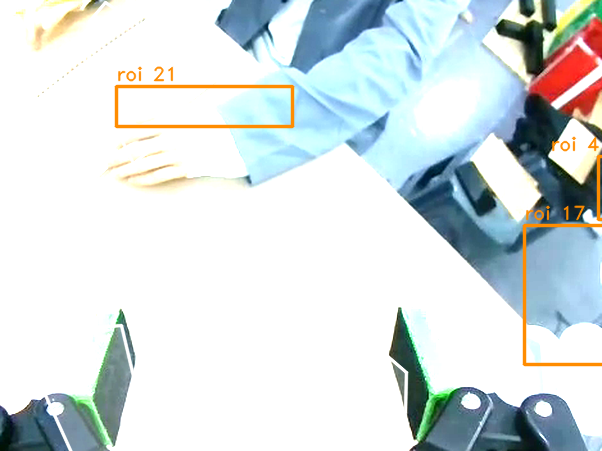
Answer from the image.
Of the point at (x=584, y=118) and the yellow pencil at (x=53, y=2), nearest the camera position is the yellow pencil at (x=53, y=2).
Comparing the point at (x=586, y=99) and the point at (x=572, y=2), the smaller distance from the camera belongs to the point at (x=586, y=99).
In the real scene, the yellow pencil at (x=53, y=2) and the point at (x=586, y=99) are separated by 1.95 m, point to point.
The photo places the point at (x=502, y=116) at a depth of 1.90 m.
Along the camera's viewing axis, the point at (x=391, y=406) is 0.52 m out.
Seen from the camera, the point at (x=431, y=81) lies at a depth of 1.85 m.
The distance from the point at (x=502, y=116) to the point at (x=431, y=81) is 0.37 m.
